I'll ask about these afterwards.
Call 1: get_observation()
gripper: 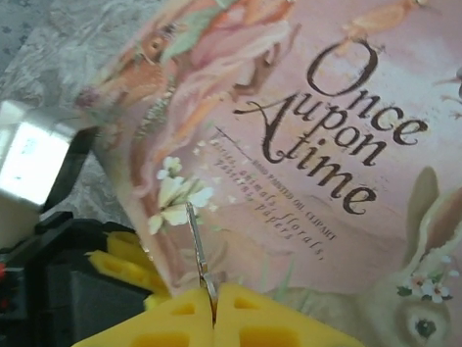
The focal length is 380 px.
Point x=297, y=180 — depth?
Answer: roughly 0.141 m
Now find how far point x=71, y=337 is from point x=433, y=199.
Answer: roughly 0.154 m
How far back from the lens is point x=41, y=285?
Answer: roughly 0.167 m
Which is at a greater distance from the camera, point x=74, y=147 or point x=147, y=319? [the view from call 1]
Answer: point x=74, y=147
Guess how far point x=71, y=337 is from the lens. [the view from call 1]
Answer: roughly 0.166 m
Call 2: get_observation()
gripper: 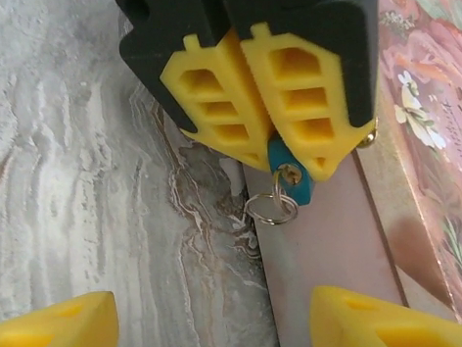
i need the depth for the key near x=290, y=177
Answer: roughly 0.119 m
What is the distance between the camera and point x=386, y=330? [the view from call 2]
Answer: roughly 0.074 m
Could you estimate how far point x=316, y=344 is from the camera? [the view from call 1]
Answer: roughly 0.066 m
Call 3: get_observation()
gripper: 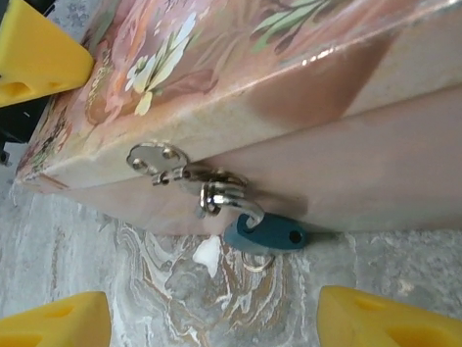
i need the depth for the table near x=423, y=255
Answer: roughly 0.119 m
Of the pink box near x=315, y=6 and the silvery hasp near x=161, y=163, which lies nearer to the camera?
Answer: the pink box
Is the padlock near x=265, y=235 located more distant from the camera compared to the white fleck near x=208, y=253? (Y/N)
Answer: N
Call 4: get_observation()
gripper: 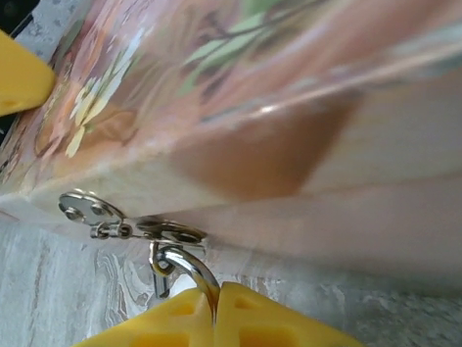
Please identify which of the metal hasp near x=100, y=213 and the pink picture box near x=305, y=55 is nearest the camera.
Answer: the pink picture box
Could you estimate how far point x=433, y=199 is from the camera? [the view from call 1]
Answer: roughly 0.117 m
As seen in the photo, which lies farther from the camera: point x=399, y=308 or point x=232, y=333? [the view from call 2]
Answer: point x=232, y=333
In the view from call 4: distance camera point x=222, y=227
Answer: roughly 0.079 m
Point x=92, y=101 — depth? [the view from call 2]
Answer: roughly 0.176 m
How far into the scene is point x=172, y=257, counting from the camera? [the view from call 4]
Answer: roughly 0.090 m
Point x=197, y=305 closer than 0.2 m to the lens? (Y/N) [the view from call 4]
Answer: Y
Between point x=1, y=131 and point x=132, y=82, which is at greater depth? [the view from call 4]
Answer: point x=1, y=131
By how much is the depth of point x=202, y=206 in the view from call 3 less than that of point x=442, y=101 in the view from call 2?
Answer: 0.070 m
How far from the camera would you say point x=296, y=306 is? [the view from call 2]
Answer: roughly 0.170 m
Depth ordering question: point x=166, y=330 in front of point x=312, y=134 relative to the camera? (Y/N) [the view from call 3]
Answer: N
